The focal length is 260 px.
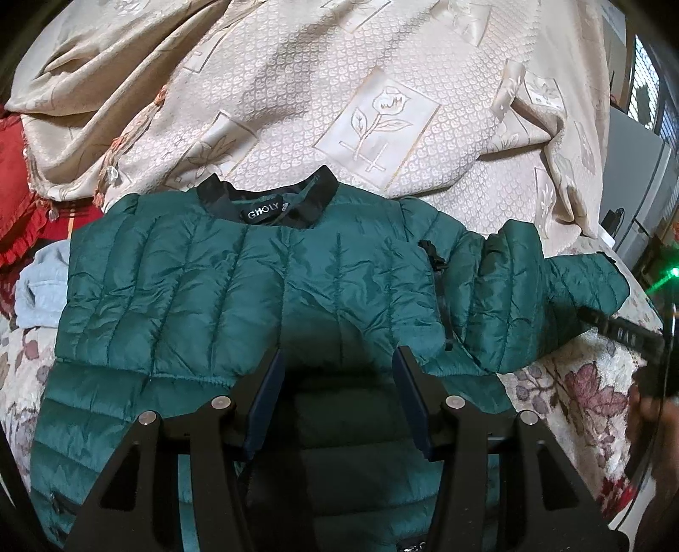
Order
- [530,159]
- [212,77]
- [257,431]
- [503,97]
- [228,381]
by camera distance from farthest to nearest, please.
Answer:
[530,159] > [503,97] > [212,77] > [228,381] > [257,431]

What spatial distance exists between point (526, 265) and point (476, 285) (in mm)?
66

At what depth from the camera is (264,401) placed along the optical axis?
87mm

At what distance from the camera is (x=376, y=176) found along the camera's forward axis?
1.068 feet

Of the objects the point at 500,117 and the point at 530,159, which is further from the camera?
the point at 530,159

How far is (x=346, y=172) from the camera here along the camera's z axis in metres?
0.324

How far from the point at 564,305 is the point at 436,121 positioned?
33.8 cm

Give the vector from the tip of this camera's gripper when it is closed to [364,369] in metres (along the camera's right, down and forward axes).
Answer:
(0.020, 0.032, 0.071)

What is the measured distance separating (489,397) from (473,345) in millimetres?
57

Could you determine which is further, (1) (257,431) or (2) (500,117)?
(2) (500,117)

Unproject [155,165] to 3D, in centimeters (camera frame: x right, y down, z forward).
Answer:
(-23.8, -15.4, 25.0)

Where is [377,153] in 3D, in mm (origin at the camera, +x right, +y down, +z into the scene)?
(51, -178, 320)

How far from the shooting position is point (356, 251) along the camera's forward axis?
0.832ft

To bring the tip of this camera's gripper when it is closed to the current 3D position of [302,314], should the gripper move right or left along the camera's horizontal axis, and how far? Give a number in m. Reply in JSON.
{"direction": "left", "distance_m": 0.030}

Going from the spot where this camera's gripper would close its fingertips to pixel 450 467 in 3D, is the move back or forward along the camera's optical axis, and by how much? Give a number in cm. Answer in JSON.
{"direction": "back", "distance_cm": 7.7}

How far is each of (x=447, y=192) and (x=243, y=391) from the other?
0.386 m

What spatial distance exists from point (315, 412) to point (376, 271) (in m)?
0.137

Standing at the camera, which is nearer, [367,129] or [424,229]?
[424,229]

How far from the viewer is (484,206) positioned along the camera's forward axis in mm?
380

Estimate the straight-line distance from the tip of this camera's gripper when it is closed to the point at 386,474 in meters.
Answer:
0.093

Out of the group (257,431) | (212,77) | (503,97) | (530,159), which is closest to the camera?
(257,431)

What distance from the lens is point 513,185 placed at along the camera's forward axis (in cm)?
36.3

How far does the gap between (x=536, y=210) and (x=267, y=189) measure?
0.440m

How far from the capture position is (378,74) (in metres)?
0.293

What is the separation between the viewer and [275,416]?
158 millimetres

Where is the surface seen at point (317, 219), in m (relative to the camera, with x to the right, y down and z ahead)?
(-0.024, -0.071, 0.276)

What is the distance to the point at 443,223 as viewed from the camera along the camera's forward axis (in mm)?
287
